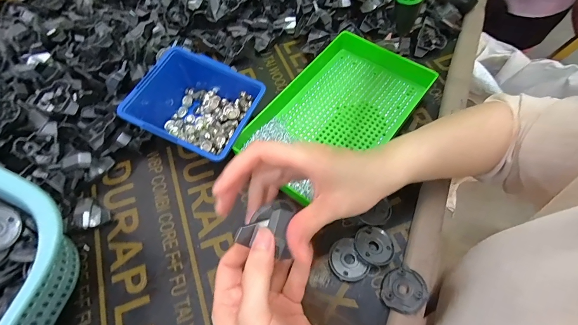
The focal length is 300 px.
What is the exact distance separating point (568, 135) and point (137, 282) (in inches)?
17.26

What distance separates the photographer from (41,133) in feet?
1.152

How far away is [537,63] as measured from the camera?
77.2 centimetres

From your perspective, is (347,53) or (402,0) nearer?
(402,0)

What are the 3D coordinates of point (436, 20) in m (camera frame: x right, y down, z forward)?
(0.227, -0.218, 0.457)

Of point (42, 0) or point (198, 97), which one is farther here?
point (42, 0)

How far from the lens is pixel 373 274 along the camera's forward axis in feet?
1.022

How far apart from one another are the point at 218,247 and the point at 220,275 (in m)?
0.093

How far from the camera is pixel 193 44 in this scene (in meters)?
0.485

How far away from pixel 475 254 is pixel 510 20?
2.500ft

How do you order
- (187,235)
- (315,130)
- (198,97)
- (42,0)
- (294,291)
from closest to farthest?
(294,291) → (187,235) → (315,130) → (198,97) → (42,0)

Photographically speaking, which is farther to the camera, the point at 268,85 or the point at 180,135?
the point at 268,85

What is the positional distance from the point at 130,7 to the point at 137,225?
1.302 feet

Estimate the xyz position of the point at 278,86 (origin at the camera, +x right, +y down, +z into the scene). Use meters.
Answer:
(-0.015, -0.112, 0.439)

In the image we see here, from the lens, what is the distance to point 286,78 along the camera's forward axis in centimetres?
44.6

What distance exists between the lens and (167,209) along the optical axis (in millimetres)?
356

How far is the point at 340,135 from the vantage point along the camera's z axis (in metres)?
0.377

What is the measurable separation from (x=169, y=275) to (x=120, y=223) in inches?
3.53

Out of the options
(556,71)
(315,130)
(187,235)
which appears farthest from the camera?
(556,71)

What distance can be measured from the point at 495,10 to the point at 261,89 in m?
0.743

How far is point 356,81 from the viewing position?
42.2 cm

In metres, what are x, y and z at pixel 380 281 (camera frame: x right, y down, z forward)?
(0.095, 0.124, 0.310)

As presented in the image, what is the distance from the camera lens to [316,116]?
0.395 m
